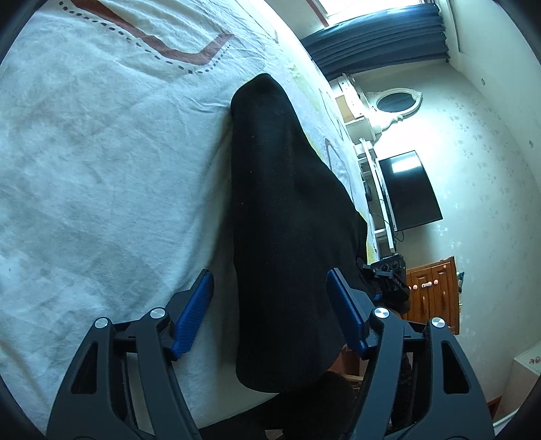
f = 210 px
The depth of pixel (428, 128) is 1896 millimetres.
As far as I can tell, pixel (210, 145) is 145 millimetres from the camera.
The vector from pixel (171, 306) to pixel (176, 129) has a length of 109 millimetres.
Between pixel (210, 145) and pixel (428, 128), the distance is 2932 millimetres.
From where the picture was taken, pixel (361, 332) is about 68 millimetres away.
